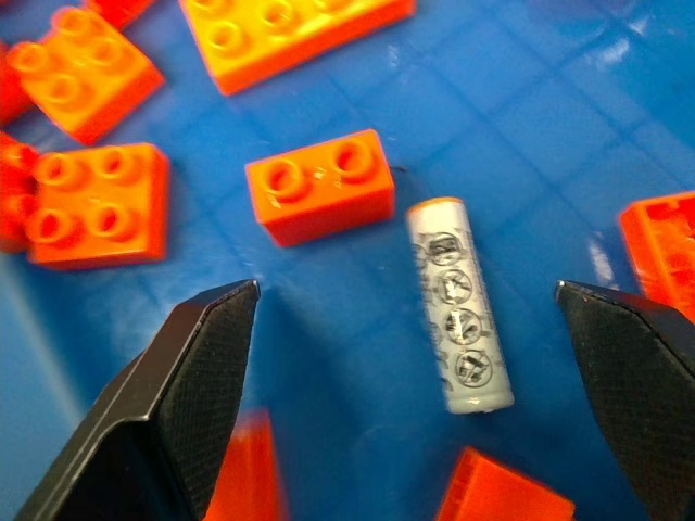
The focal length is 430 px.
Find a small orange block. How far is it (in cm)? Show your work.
Position in the image: (318, 183)
Edges: (254, 208), (389, 170)
Size in pixels = sqrt((389 - 254)^2 + (208 - 170)^2) = 140 px
Physical size ≈ 3.3 cm
Depth = focal length * physical size / size in pixels = 430 * 3.3 / 140 = 10.1 cm
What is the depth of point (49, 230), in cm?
11.0
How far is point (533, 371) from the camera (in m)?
0.10
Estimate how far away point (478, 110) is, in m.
0.12
